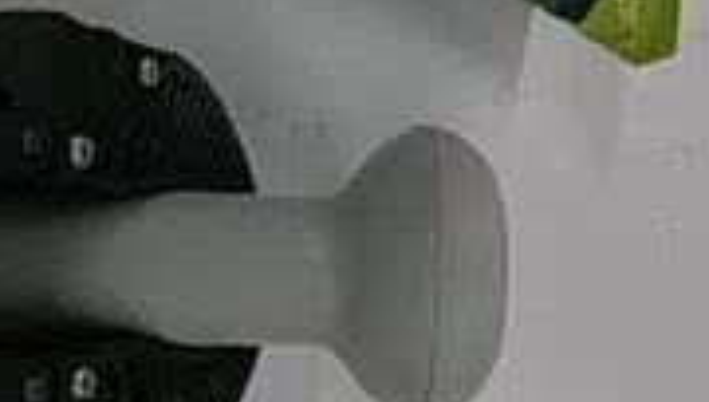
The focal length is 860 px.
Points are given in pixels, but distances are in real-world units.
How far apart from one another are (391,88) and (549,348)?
0.366ft

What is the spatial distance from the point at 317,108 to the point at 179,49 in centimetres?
4.3

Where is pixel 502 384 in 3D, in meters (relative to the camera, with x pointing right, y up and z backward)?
(0.052, -0.065, -0.297)

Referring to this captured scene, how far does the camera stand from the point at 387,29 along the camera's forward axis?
0.283 m

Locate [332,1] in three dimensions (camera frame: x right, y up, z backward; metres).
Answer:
(-0.005, 0.061, -0.274)

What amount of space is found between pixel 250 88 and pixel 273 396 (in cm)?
9.0

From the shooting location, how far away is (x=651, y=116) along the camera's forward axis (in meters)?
0.340

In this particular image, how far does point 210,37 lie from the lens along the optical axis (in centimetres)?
25.5

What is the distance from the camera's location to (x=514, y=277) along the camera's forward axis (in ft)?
0.991

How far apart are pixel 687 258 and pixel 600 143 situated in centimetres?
6.9

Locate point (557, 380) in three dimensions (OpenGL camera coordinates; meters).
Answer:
(0.075, -0.067, -0.309)

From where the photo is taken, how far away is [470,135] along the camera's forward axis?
296 mm

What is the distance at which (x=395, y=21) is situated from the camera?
28.4cm

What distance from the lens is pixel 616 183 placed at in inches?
12.96

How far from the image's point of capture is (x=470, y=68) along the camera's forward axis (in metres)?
0.298

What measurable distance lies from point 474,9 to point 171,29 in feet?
0.344

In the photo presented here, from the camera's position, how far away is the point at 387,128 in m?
0.281
